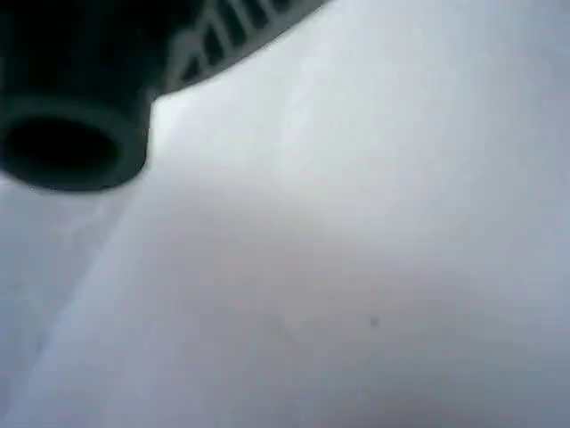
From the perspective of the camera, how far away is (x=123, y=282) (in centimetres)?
16.0

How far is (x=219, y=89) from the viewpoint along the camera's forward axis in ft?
0.471

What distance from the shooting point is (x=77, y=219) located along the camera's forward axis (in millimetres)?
153

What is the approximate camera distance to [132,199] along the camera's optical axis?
0.152m

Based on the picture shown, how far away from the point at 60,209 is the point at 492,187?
16.4 centimetres

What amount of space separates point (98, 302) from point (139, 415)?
2.16 inches

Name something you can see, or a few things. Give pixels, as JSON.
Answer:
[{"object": "black sleeve", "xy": [72, 134]}]

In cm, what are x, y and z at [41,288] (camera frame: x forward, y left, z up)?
(15.9, 10.0, -2.9)

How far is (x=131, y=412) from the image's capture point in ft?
0.574

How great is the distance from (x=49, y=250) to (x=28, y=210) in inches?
0.65

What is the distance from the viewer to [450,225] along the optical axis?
0.521 ft

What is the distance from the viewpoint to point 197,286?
0.162m

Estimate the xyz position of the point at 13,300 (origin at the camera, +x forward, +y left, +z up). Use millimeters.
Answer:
(160, 112, -34)

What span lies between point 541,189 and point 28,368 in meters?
0.220

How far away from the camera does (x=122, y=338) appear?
0.166 meters
